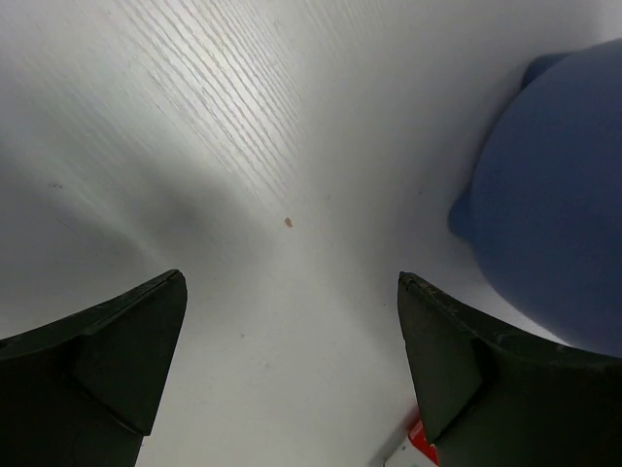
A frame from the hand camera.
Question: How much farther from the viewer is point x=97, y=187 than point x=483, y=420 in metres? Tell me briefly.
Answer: 0.102m, approximately.

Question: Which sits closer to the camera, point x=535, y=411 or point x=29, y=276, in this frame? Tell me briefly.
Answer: Point x=535, y=411 is closer to the camera.

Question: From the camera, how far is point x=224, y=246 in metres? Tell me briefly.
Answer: Looks like 0.218m.

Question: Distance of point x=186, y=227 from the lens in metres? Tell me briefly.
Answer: Close to 0.205m.

